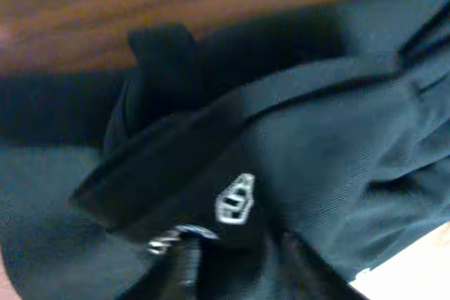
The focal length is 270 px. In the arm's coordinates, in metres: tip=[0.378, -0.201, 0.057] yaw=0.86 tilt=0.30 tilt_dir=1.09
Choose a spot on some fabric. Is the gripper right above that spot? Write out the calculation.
Fabric: pixel (373, 157)
Going straight down, the gripper lands at: (238, 246)
Offset right in the image ~ 0.073 m
Offset up in the image ~ 0.017 m
Image right, in the arm's axes = (cos(yaw), sin(yaw)) = (cos(0.86), sin(0.86)) = (0.652, 0.758)
Image up, in the arm's axes = (-sin(yaw), cos(yaw)) = (-0.758, 0.652)
Move = offset right * image right + offset up * image up = 0.073 * (0.652, 0.758) + 0.017 * (-0.758, 0.652) = (0.035, 0.066) m
Goal = tip + move = (0.378, -0.201) + (0.035, 0.066) = (0.413, -0.135) m
Length of the move = sqrt(0.035**2 + 0.066**2) = 0.075 m
Lined up (within 0.02 m)? 0.075 >= 0.02, so no
